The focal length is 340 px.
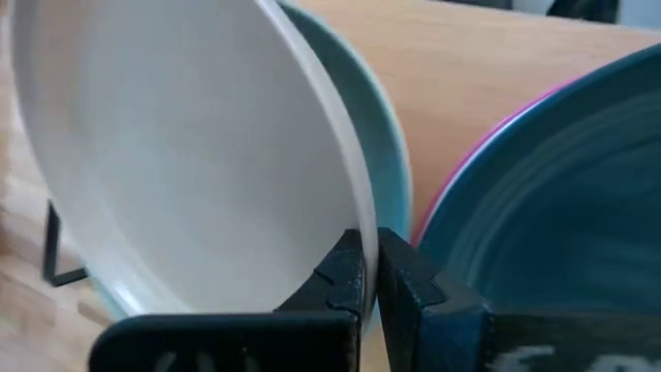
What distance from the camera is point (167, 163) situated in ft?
0.492

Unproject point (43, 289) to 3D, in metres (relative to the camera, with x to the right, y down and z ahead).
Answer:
(-0.425, 0.149, 0.480)

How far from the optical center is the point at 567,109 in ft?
0.351

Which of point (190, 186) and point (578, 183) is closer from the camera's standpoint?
point (578, 183)

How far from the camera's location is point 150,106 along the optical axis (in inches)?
5.59

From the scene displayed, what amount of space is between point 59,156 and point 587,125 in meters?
0.232

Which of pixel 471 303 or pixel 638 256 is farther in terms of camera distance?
pixel 638 256

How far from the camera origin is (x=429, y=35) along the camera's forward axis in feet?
0.494

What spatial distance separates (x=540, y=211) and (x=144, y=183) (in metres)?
0.175

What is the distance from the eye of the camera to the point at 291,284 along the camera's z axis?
12.9cm

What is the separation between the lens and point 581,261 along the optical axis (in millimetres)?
129

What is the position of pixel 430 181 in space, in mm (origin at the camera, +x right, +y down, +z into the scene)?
(44, -3, 156)

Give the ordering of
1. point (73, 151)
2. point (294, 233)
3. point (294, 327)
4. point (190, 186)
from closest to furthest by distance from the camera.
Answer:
1. point (294, 327)
2. point (294, 233)
3. point (190, 186)
4. point (73, 151)

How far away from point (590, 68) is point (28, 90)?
9.73 inches

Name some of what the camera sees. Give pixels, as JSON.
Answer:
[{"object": "pale green plate", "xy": [398, 177]}]

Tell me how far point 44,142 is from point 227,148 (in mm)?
111

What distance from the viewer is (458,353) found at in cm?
4.7

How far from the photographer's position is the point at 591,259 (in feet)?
0.419
